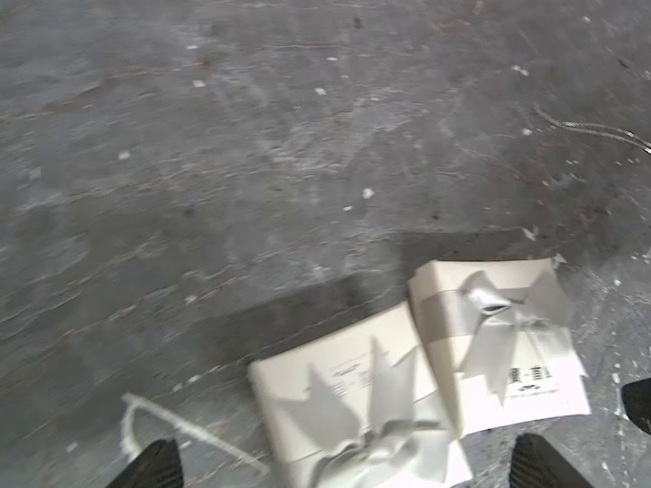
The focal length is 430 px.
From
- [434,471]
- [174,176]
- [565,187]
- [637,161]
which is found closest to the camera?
[434,471]

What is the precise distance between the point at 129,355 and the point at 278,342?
6.7 centimetres

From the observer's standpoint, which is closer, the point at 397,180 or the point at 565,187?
the point at 397,180

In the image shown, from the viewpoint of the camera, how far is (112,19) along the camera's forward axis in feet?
0.826

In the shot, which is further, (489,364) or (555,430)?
(555,430)

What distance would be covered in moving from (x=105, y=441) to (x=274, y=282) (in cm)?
9.6

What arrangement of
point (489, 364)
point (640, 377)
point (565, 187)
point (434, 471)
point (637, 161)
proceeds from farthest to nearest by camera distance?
1. point (637, 161)
2. point (565, 187)
3. point (640, 377)
4. point (489, 364)
5. point (434, 471)

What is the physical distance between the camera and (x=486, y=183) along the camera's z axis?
281 mm

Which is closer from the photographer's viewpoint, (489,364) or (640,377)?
(489,364)

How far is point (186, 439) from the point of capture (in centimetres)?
19.9

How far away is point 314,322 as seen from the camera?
0.228 metres

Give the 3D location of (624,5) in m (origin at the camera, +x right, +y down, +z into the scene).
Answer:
(0.283, -0.211, 0.386)

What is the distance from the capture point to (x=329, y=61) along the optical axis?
0.922 ft

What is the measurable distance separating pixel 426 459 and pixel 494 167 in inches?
7.30

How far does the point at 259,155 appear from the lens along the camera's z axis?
0.814 ft

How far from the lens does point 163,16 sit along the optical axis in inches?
10.27

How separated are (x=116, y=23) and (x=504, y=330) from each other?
0.865 ft

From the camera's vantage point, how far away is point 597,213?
0.297m

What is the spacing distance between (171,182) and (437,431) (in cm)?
17.1

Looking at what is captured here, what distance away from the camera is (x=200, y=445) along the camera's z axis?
0.199 m

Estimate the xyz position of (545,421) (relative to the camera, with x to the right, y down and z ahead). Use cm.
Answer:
(12.3, 9.2, 24.1)

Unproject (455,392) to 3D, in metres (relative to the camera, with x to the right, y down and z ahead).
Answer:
(0.059, 0.062, 0.197)
